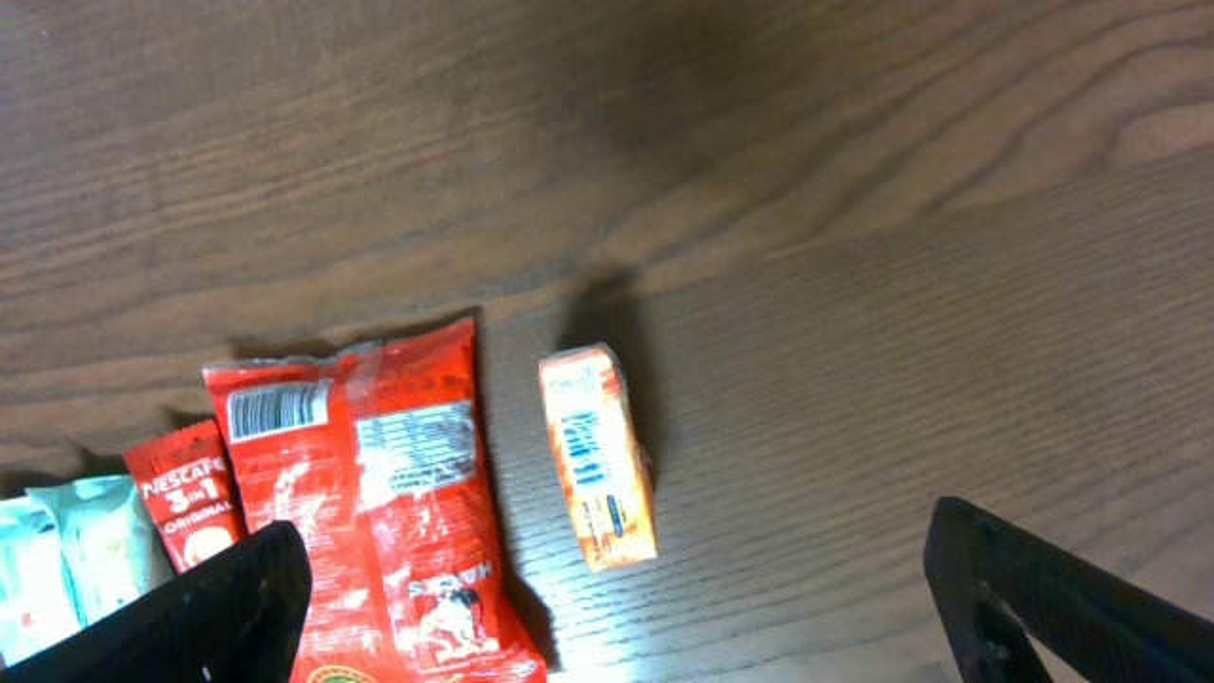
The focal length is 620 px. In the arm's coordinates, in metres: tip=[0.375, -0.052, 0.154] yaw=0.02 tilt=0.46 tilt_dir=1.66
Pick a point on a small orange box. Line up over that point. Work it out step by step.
Small orange box: at (592, 437)
Spot straight below the gripper: (614, 452)
Offset right in the image ≈ -0.007 m
Offset up in the image ≈ 0.005 m
Image right, in the arm's axes = (cos(yaw), sin(yaw)) = (cos(0.02), sin(0.02)) = (1.000, 0.020)
Image up, in the arm's axes = (-sin(yaw), cos(yaw)) = (-0.020, 1.000)
Move = offset right × image right + offset up × image up = -0.007 × (1.000, 0.020) + 0.005 × (-0.020, 1.000) = (-0.007, 0.005) m
Target = tip + move = (0.375, -0.052) + (-0.007, 0.005) = (0.368, -0.047) m
Distance to move = √((-0.007)² + 0.005²) = 0.009 m
Lined up to begin with (within 0.02 m)? 0.009 < 0.02, so yes
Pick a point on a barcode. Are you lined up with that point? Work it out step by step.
Barcode: at (272, 408)
Spot straight below the gripper: (614, 452)
Offset right in the image ≈ -0.133 m
Offset up in the image ≈ 0.012 m
Image right, in the arm's axes = (cos(yaw), sin(yaw)) = (cos(0.02), sin(0.02)) = (1.000, 0.020)
Image up, in the arm's axes = (-sin(yaw), cos(yaw)) = (-0.020, 1.000)
Move = offset right × image right + offset up × image up = -0.133 × (1.000, 0.020) + 0.012 × (-0.020, 1.000) = (-0.133, 0.009) m
Target = tip + move = (0.375, -0.052) + (-0.133, 0.009) = (0.242, -0.043) m
Distance to move = √((-0.133)² + 0.009²) = 0.133 m
Lined up (within 0.02 m)? 0.133 ≥ 0.02, so no
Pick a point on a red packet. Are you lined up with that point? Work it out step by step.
Red packet: at (179, 467)
Spot straight below the gripper: (614, 452)
Offset right in the image ≈ -0.178 m
Offset up in the image ≈ -0.013 m
Image right, in the arm's axes = (cos(yaw), sin(yaw)) = (cos(0.02), sin(0.02)) = (1.000, 0.020)
Image up, in the arm's axes = (-sin(yaw), cos(yaw)) = (-0.020, 1.000)
Move = offset right × image right + offset up × image up = -0.178 × (1.000, 0.020) + (-0.013) × (-0.020, 1.000) = (-0.178, -0.017) m
Target = tip + move = (0.375, -0.052) + (-0.178, -0.017) = (0.197, -0.069) m
Distance to move = √((-0.178)² + (-0.017)²) = 0.179 m
Lined up (within 0.02 m)? 0.179 ≥ 0.02, so no
